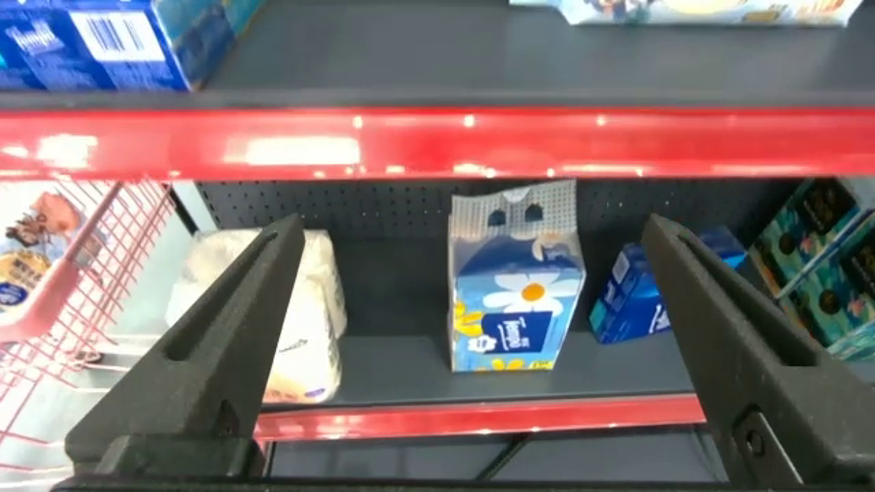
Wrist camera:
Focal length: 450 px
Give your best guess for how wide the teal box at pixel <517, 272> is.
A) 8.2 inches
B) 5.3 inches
B)
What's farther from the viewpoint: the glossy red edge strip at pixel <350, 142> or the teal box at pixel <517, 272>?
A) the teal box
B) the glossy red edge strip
A)
